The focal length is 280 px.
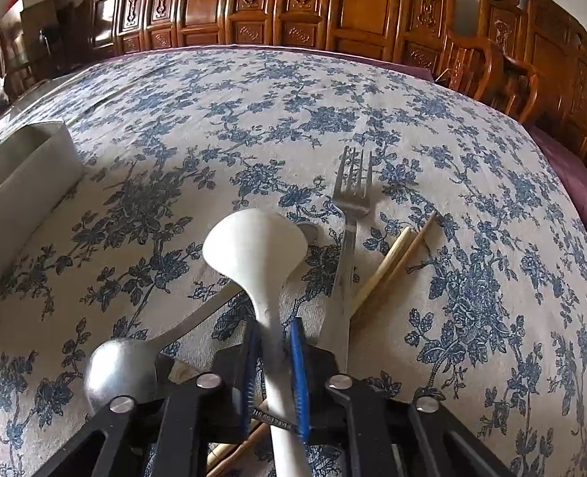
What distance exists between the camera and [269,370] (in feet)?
0.343

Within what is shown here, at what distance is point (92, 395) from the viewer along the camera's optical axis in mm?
88

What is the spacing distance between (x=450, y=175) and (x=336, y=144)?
0.355 ft

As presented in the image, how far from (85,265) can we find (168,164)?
10.6 cm

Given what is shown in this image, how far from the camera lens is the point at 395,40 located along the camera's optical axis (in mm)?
838

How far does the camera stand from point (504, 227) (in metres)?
0.188

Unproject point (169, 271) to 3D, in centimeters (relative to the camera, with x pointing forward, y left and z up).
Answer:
(14.6, 6.9, -1.8)

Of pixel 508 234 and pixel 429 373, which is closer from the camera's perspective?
pixel 429 373

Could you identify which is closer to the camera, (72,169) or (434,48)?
(72,169)

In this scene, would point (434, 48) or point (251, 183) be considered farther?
point (434, 48)

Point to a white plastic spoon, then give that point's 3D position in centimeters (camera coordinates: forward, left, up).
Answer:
(253, 242), at (12.6, 1.8, -0.2)

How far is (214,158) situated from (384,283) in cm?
15.8

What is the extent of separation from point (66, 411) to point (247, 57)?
0.541m

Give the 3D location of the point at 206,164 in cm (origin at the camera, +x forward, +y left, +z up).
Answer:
(20.8, 6.7, 5.9)

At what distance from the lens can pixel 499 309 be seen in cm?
14.1

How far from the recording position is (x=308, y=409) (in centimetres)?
6.9

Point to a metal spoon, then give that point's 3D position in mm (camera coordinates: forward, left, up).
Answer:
(120,370), at (96, 75, -57)

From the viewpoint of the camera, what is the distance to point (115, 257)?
149 millimetres

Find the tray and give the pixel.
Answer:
(1,205)

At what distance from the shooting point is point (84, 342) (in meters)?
0.113

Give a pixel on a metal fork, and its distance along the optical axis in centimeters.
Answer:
[351, 205], 18.6 centimeters
